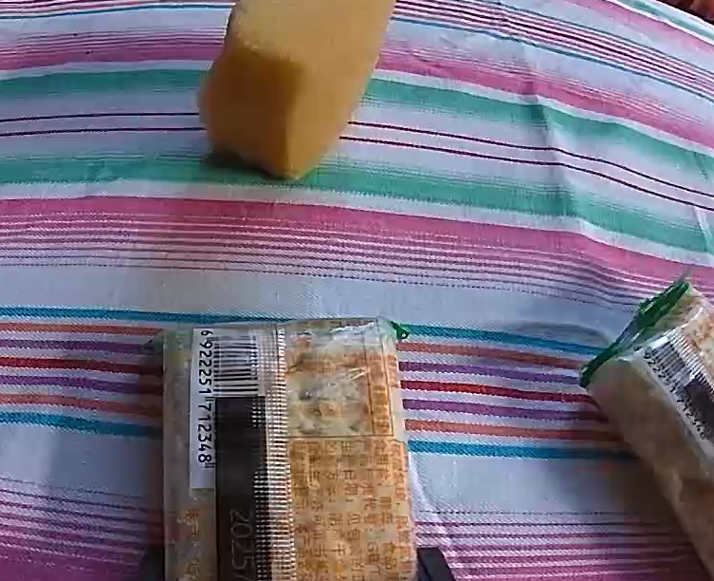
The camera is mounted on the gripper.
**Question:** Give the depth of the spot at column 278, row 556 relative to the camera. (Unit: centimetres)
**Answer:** I'd say 9.6 cm.

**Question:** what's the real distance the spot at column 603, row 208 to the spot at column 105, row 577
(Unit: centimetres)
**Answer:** ~18.3 cm

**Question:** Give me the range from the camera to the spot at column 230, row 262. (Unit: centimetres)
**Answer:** Its depth is about 15.1 cm.

